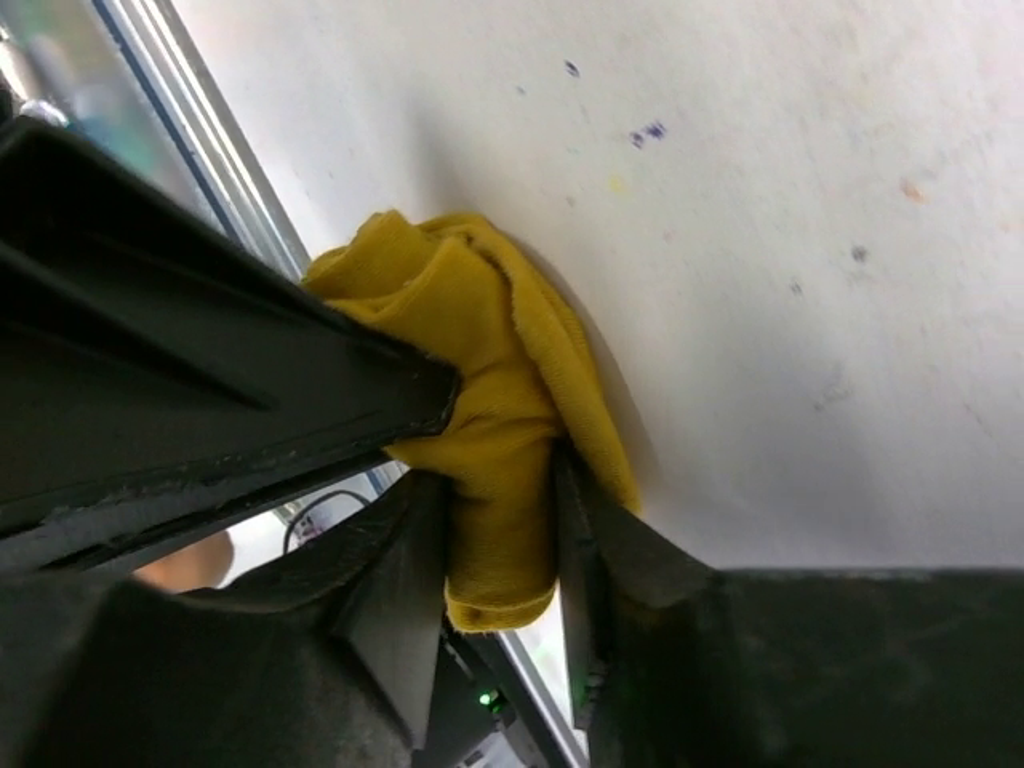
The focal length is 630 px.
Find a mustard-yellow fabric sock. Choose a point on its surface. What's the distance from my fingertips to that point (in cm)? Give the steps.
Where the fingertips would meet: at (502, 458), depth ≈ 14.9 cm
Mustard-yellow fabric sock: at (445, 287), depth ≈ 11.7 cm
Ahead = object depth - fingertip depth = 11.7 - 14.9 = -3.2 cm
Right of the fingertips ≈ -0.9 cm
Down from the fingertips ≈ -3.6 cm
Distance = √(ahead² + right² + down²) = √((-3.2)² + (-0.9)² + (-3.6)²) = 4.9 cm
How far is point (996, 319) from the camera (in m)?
0.066
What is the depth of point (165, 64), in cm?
24.6
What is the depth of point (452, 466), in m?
0.124
